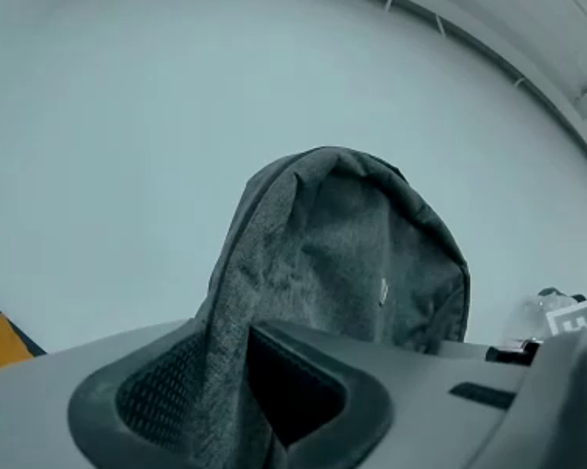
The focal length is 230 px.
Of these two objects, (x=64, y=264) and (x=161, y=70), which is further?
(x=161, y=70)

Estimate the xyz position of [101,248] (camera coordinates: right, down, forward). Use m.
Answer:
(-0.524, 0.057, 0.517)

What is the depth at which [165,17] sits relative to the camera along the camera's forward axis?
28.00 inches

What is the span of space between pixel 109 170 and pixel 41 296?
457 mm

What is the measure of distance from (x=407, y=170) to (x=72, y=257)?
110.7cm

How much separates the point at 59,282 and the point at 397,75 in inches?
58.53

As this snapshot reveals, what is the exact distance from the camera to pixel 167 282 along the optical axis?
0.556m

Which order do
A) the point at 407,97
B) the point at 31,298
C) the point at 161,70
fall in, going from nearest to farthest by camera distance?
the point at 31,298 → the point at 161,70 → the point at 407,97

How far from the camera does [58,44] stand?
0.547m

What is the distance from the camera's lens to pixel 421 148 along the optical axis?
2.760 ft

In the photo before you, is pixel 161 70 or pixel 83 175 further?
pixel 161 70

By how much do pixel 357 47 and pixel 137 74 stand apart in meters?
0.963

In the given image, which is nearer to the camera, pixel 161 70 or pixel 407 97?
pixel 161 70

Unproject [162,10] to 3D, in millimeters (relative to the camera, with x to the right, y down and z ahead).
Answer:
(-568, -1112, 719)

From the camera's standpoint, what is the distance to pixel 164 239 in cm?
57.1

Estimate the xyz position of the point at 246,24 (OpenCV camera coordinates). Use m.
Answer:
(-0.147, -0.932, 0.794)

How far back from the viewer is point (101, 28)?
24.50 inches

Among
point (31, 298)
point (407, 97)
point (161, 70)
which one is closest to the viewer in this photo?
point (31, 298)

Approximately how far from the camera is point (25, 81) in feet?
1.572

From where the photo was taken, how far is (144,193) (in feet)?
1.883

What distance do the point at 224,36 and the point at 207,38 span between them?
7.5 cm

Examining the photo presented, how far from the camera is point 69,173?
1.683ft

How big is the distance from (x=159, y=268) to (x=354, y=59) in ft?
3.583
